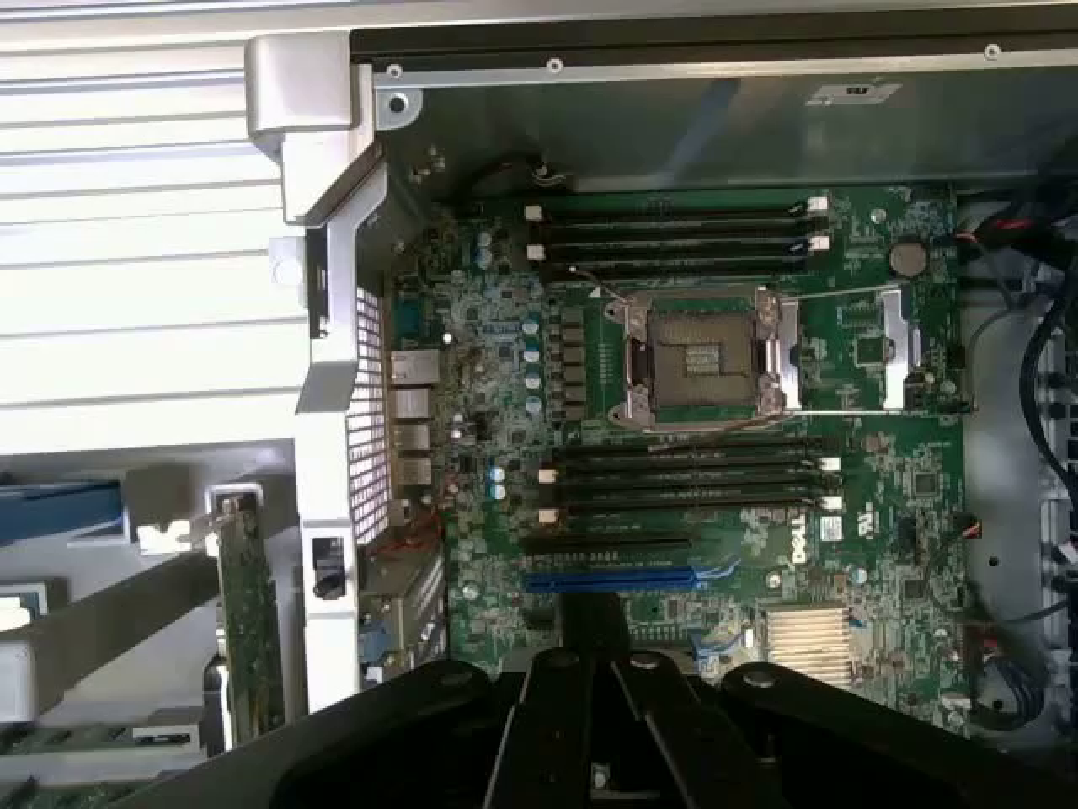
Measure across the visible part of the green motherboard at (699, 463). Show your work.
Actual span ≈ 28.7 cm
Edge pixels: (430, 469), (962, 458)
Span in the image = √((962 - 430)² + (469 - 458)²) = 532 px
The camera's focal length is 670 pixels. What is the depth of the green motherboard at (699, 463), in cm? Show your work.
Distance = focal length × actual span / span in the image = 670 × 28.7 / 532 = 36.1 cm
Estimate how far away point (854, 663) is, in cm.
35.8
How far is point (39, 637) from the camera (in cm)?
24.2
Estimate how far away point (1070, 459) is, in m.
0.349
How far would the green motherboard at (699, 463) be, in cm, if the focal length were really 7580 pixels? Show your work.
Distance = focal length × actual span / span in the image = 7580 × 28.7 / 532 = 408.9 cm
